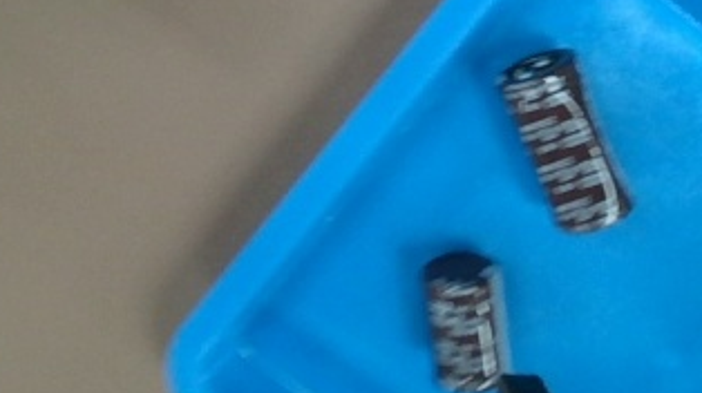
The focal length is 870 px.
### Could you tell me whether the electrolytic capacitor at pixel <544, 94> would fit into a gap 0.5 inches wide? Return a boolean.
false

